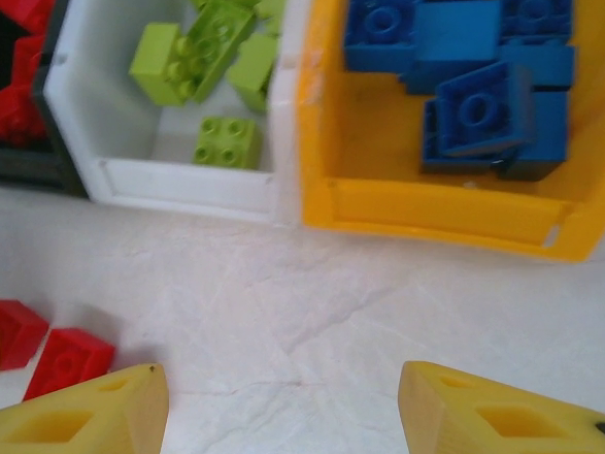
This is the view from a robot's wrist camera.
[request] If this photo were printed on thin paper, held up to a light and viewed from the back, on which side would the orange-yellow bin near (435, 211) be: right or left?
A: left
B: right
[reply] A: left
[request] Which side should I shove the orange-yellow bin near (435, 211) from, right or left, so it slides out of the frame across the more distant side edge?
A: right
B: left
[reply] A: right
